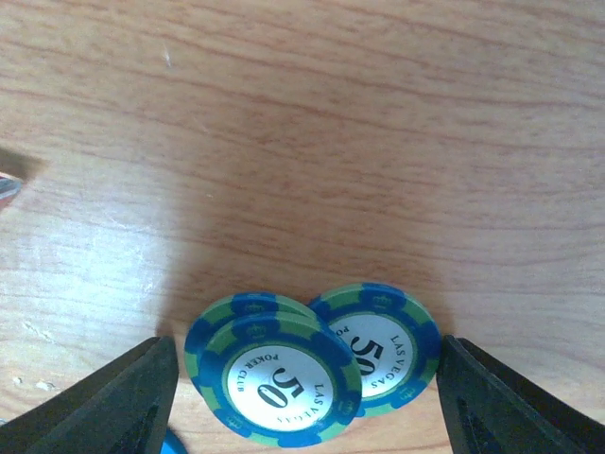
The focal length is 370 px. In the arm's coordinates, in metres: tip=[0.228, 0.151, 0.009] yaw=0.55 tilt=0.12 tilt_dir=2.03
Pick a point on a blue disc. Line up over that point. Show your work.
Blue disc: at (391, 335)
Spot straight below the gripper: (307, 357)
Error right in the picture ~ 0.020 m
Error up in the picture ~ 0.009 m
Picture right, in the arm's axes = (cos(yaw), sin(yaw)) = (cos(0.55), sin(0.55)) = (0.853, 0.523)
Picture up, in the arm's axes = (-sin(yaw), cos(yaw)) = (-0.523, 0.853)
Move = error right * picture right + error up * picture up = 0.020 * (0.853, 0.523) + 0.009 * (-0.523, 0.853) = (0.012, 0.018) m
Goal = tip + move = (0.228, 0.151) + (0.012, 0.018) = (0.240, 0.169) m
Distance to move = sqrt(0.012**2 + 0.018**2) = 0.022 m
Lined up to begin with (within 0.02 m)? 0.022 >= 0.02, so no
